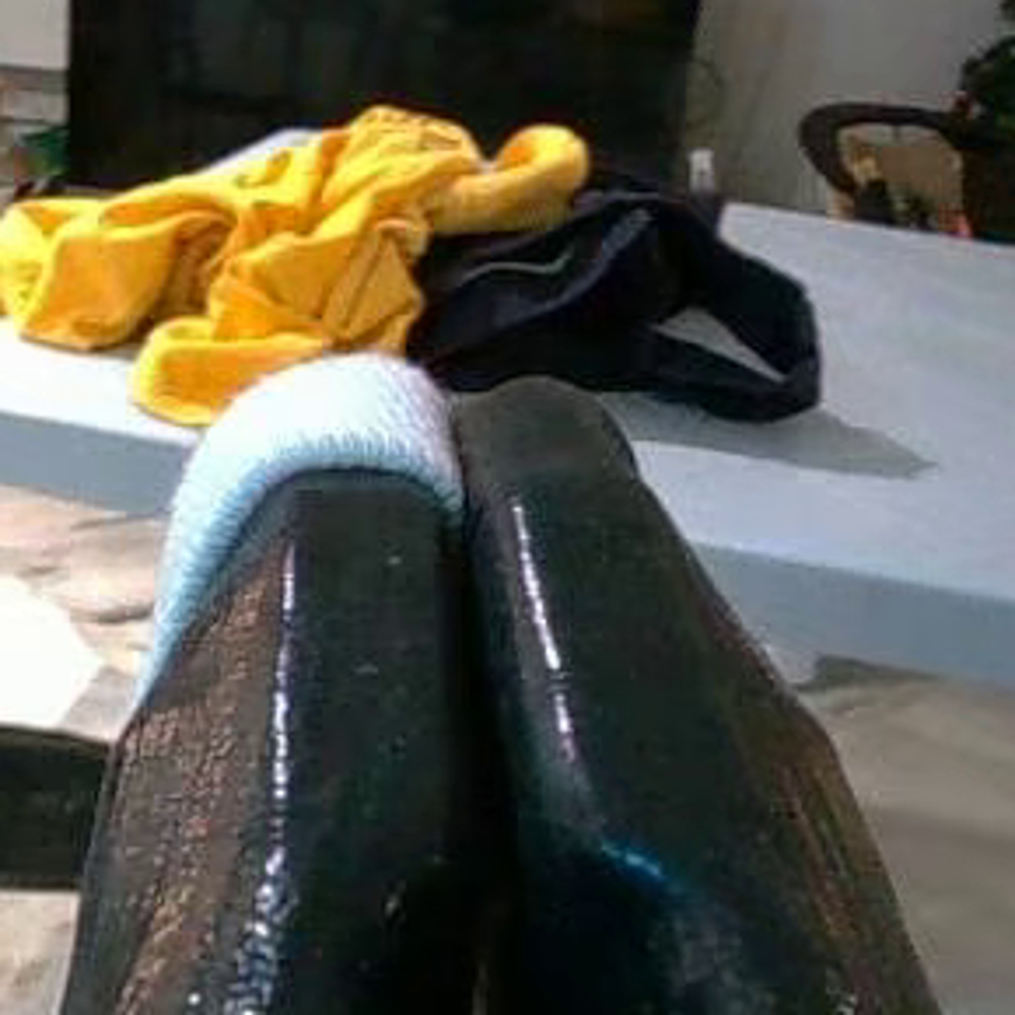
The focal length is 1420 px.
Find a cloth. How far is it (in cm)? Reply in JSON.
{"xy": [264, 267], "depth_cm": 75.9}
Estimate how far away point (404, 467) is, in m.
0.079
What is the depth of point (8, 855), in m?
0.294
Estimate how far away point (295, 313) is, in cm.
75.8
